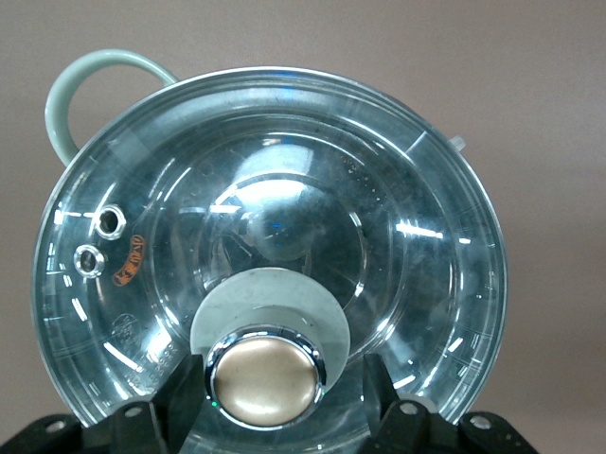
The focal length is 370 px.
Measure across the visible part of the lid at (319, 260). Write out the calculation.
Actual span ≈ 23.9 cm
Opposite edges: (34, 260), (504, 260)
Span in pixels = 504 - 34 = 470 px
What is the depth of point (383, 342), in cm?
22.1
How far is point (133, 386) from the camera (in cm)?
20.7
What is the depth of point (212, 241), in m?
0.22
